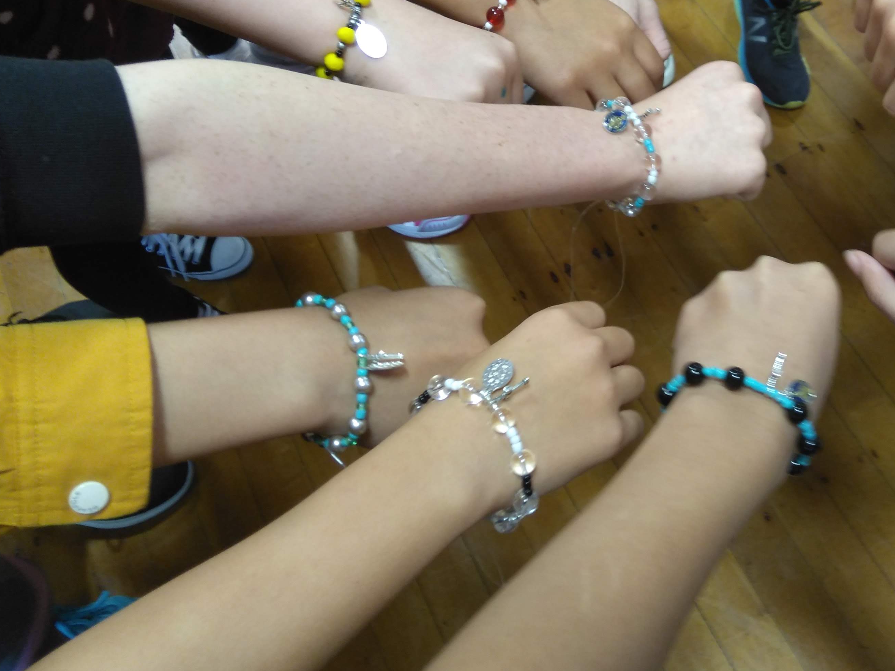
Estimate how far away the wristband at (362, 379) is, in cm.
38.5
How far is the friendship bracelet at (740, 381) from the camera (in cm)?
36.2
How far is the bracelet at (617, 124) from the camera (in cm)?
47.5
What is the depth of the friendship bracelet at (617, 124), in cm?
47.5
